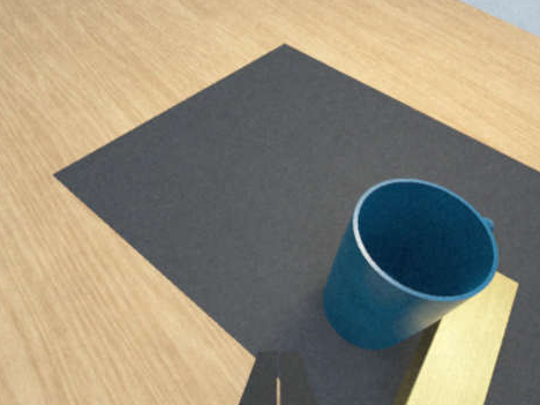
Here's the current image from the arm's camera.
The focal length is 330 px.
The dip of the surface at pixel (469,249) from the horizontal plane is 90 degrees.
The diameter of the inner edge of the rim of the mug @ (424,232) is 85 mm.
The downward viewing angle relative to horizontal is 52 degrees.
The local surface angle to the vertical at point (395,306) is 0 degrees.
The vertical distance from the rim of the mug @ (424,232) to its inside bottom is 117 mm.
